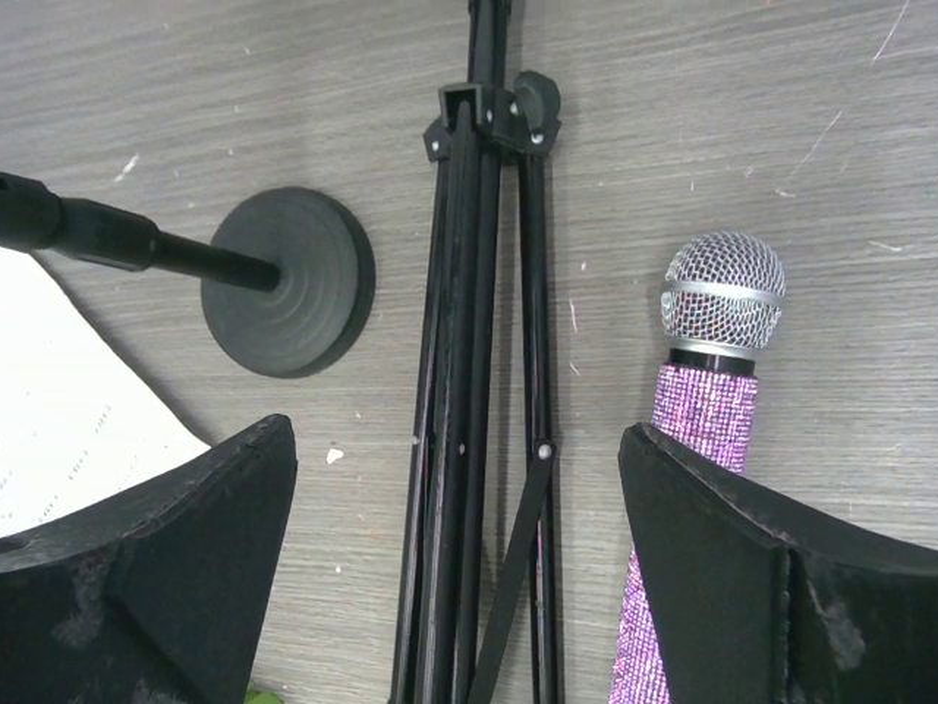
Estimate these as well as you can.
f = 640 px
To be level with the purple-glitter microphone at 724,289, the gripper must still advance 10 centimetres.
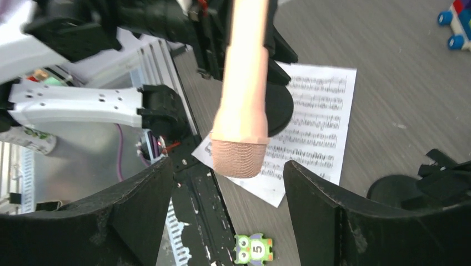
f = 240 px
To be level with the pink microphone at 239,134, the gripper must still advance 3 centimetres.
